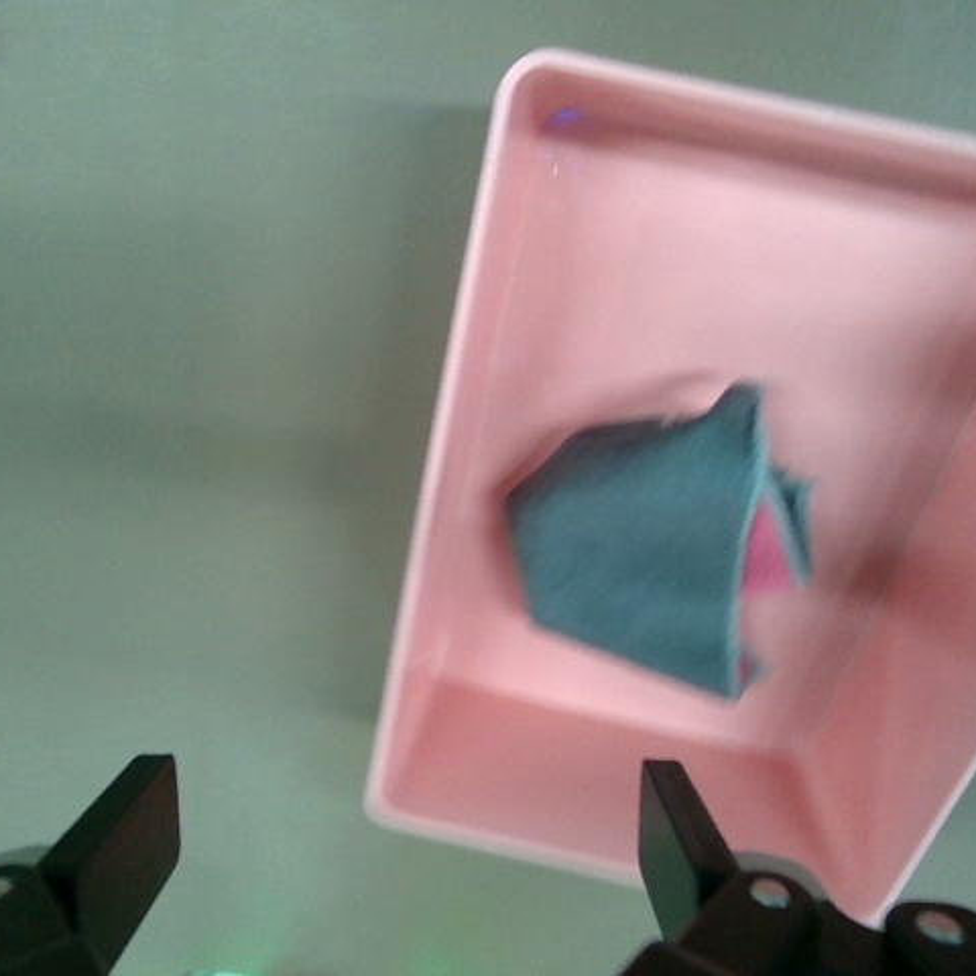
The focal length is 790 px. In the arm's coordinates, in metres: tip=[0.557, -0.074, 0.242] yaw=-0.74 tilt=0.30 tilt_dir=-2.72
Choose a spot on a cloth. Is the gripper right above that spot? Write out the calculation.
Cloth: at (647, 552)
Where the gripper would land: (501, 422)
Offset right in the image ≈ 0.070 m
Offset up in the image ≈ -0.046 m
Image right, in the arm's axes = (cos(yaw), sin(yaw)) = (cos(-0.74), sin(-0.74)) = (0.738, -0.674)
Image up, in the arm's axes = (-sin(yaw), cos(yaw)) = (0.674, 0.738)
Move = offset right × image right + offset up × image up = 0.070 × (0.738, -0.674) + (-0.046) × (0.674, 0.738) = (0.021, -0.081) m
Goal = tip + move = (0.557, -0.074) + (0.021, -0.081) = (0.578, -0.155) m
Length of the move = √(0.021² + (-0.081)²) = 0.084 m
Lined up (within 0.02 m)? 0.084 ≥ 0.02, so no
